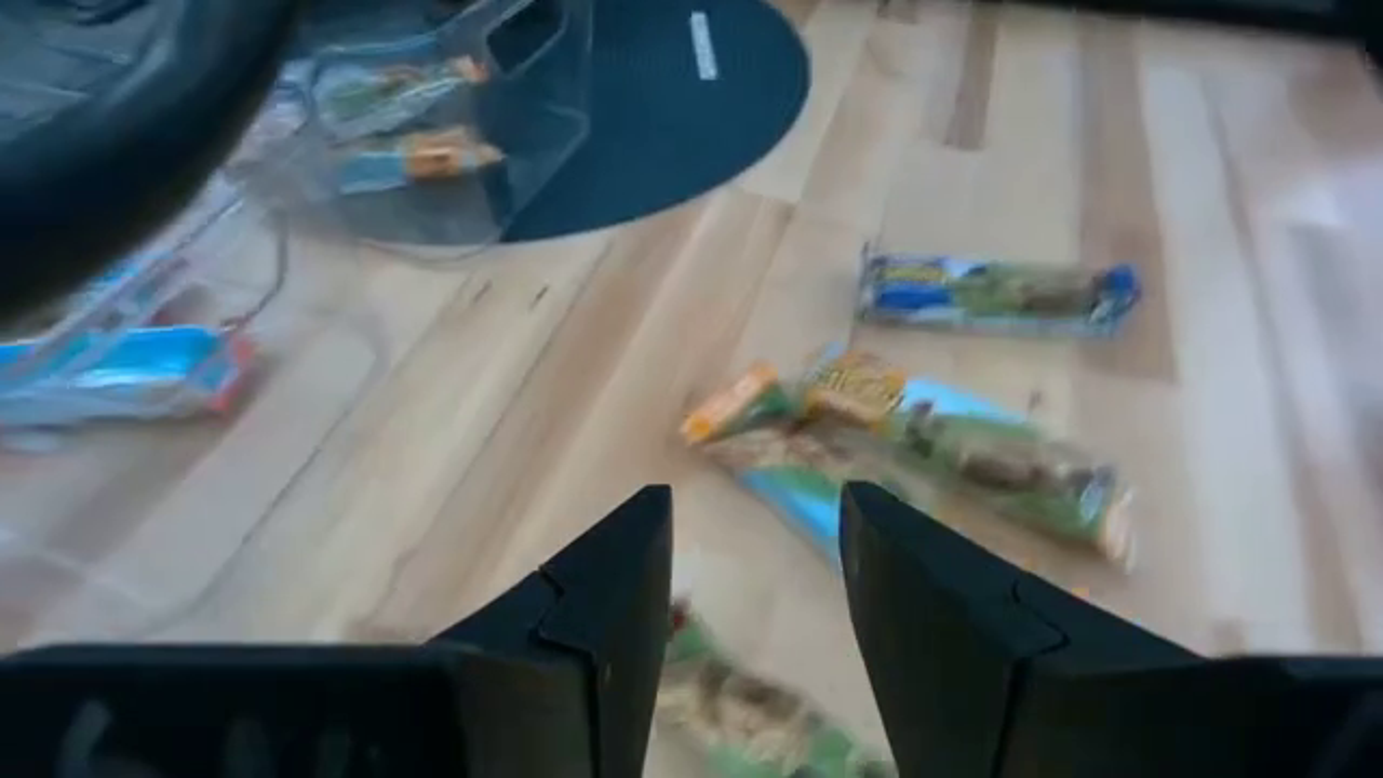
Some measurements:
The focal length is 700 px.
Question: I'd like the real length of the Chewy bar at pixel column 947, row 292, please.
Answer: 117 mm

